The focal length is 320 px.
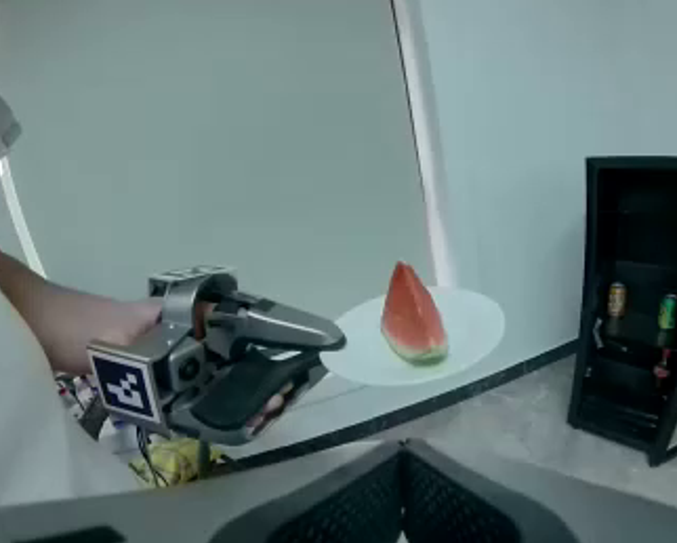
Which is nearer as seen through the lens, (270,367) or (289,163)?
(270,367)

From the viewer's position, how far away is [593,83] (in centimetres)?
100.7

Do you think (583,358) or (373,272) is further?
(373,272)

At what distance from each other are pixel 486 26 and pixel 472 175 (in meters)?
0.583

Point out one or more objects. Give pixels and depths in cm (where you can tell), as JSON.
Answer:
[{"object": "slice", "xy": [408, 314], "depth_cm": 21.0}, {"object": "fridge", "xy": [654, 302], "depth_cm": 77.8}, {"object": "plate", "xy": [457, 323]}]

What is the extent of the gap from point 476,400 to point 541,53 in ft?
5.145

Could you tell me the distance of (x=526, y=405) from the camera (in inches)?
46.87

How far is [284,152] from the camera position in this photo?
114.6 cm

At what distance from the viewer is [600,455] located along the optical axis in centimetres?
81.4

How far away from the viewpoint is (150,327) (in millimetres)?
231

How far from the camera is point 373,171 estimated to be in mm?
1200

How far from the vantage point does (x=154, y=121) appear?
3.437 feet

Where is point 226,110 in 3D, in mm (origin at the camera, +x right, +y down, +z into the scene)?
(-412, -561, 1079)

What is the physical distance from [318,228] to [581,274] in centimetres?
126.2

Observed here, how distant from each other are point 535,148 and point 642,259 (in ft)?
1.994

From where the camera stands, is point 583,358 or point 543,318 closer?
point 583,358

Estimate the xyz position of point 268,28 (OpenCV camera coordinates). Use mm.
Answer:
(-289, -866, 1022)

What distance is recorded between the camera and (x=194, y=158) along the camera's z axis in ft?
3.625
